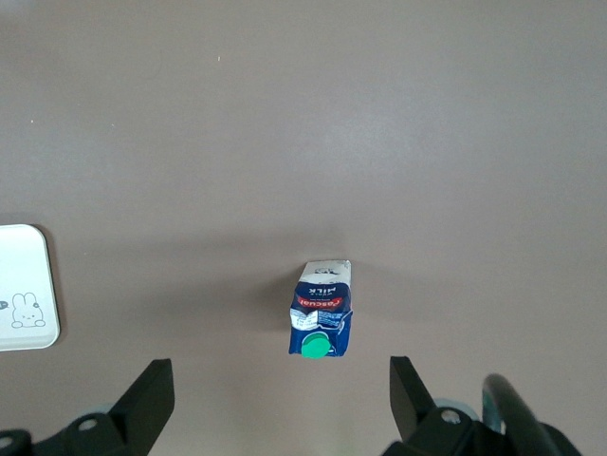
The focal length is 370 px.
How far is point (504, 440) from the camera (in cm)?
10.0
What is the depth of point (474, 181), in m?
0.58
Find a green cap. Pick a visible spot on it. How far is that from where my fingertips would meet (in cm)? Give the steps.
Where the fingertips would meet: pixel (281, 363), depth ≈ 16.4 cm
Green cap: pixel (315, 346), depth ≈ 41.8 cm
Ahead = object depth − fingertip depth = 41.8 − 16.4 = 25.4 cm
Right of the fingertips ≈ 2.2 cm
Down from the fingertips ≈ 7.3 cm
Straight-line distance = √(ahead² + right² + down²) = √(25.4² + 2.2² + 7.3²) = 26.5 cm
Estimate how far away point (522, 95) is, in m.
0.56
